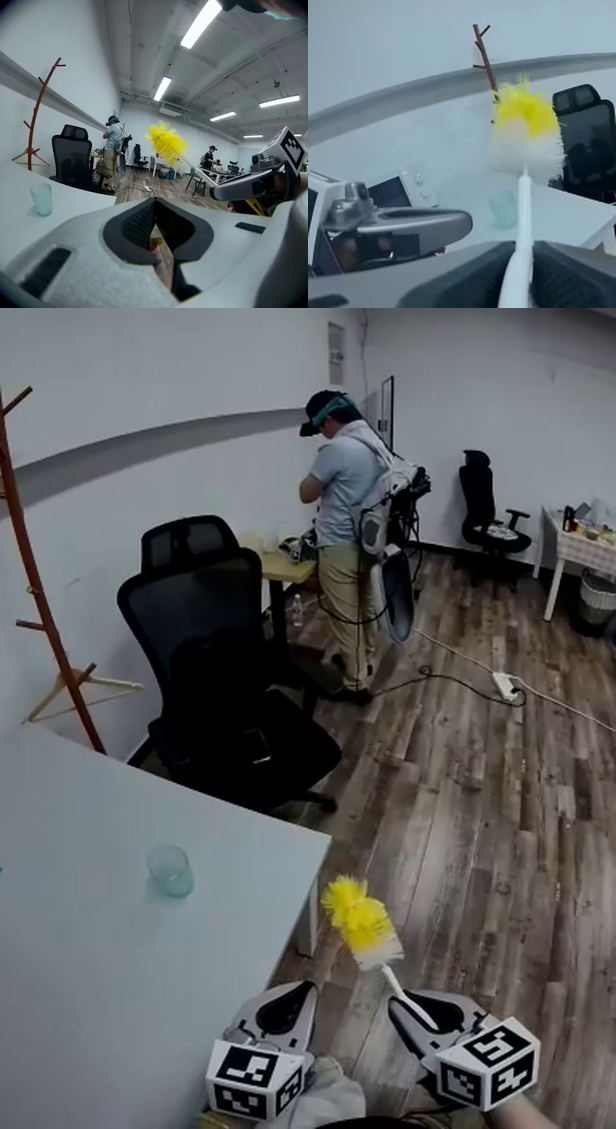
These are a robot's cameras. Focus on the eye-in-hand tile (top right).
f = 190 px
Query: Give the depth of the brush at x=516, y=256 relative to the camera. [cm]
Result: 9.8 cm.
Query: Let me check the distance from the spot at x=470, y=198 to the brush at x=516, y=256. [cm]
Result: 83.8 cm.
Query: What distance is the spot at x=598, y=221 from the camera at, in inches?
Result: 14.6 in.
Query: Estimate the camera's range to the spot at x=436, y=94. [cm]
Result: 137.1 cm.
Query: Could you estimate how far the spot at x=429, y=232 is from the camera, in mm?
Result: 171 mm.
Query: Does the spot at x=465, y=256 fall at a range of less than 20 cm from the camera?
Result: Yep.
